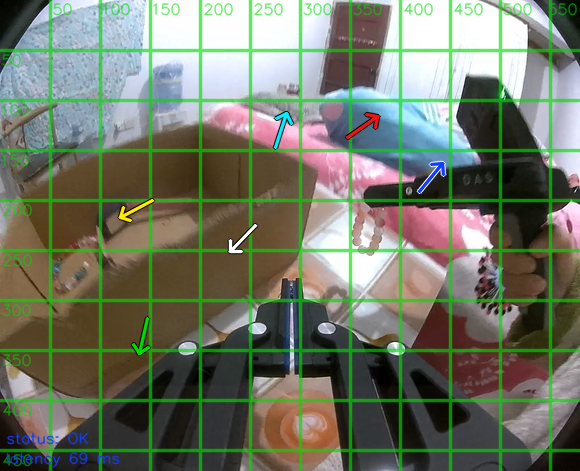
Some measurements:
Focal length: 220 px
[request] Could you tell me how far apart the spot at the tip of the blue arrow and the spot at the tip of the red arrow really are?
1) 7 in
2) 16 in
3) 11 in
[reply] 1) 7 in
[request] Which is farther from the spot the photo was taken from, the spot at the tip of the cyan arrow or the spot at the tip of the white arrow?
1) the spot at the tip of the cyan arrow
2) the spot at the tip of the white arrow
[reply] 1) the spot at the tip of the cyan arrow
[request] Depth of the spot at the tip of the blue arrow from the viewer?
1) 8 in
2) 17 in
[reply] 2) 17 in
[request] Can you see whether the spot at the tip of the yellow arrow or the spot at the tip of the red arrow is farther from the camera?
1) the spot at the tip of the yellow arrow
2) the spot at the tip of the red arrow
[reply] 2) the spot at the tip of the red arrow
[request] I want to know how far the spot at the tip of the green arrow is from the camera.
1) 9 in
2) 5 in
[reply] 2) 5 in
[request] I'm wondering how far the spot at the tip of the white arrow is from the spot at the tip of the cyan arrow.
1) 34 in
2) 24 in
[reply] 2) 24 in
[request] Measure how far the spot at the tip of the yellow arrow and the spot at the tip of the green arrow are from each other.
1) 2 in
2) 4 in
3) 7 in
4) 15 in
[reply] 3) 7 in
